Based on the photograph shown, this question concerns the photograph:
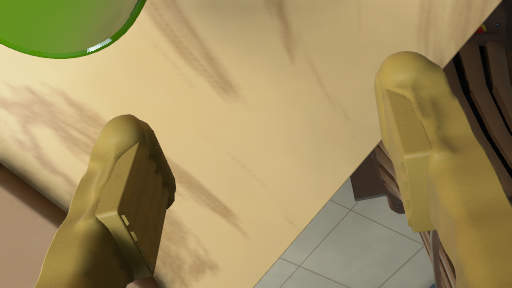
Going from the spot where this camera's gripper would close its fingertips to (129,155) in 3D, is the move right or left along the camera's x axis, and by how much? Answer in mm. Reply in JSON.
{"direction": "left", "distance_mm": 35}

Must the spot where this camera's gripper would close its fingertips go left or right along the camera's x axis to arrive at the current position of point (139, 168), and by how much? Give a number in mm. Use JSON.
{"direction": "left", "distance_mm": 32}

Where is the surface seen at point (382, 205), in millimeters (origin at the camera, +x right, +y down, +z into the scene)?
(398, 193, 1523)

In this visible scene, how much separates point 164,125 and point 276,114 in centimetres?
6.9

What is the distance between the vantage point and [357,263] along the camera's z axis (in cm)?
166.9

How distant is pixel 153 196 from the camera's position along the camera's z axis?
0.416 ft

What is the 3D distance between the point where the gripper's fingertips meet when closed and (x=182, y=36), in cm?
14.9

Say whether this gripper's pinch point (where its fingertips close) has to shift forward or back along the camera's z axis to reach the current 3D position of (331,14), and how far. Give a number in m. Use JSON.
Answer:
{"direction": "forward", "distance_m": 0.122}

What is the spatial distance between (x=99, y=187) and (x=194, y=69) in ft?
0.562

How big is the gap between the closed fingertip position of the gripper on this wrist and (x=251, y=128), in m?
0.163

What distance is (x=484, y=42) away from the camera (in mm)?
993

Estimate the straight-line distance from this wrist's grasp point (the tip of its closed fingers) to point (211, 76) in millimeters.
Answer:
151

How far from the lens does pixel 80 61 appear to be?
27.7 centimetres

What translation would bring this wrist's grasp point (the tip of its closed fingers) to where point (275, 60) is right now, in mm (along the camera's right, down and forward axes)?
(8, -44, 138)

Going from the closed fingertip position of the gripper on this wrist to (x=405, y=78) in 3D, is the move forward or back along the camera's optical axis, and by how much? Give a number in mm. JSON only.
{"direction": "back", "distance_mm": 21}

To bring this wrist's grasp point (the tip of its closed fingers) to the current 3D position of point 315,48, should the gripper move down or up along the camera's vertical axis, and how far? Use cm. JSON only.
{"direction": "up", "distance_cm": 5.0}

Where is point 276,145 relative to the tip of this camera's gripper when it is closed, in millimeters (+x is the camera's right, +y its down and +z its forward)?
(10, 4, 169)

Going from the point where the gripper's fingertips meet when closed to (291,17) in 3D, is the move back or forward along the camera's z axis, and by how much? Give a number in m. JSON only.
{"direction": "forward", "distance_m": 0.124}

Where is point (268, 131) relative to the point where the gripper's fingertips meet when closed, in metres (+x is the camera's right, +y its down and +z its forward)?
(0.004, -0.005, 0.164)

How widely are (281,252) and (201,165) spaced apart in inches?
3.75
